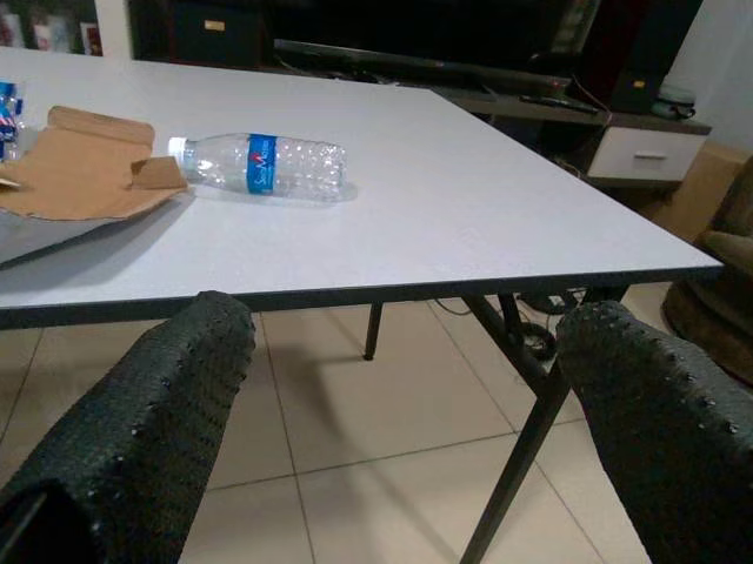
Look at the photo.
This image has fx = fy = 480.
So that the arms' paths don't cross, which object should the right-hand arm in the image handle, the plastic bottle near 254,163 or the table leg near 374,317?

the table leg

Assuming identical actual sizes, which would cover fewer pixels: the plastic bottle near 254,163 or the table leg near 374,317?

the table leg

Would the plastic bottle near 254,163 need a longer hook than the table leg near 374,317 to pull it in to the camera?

no

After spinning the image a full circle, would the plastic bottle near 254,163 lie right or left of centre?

left

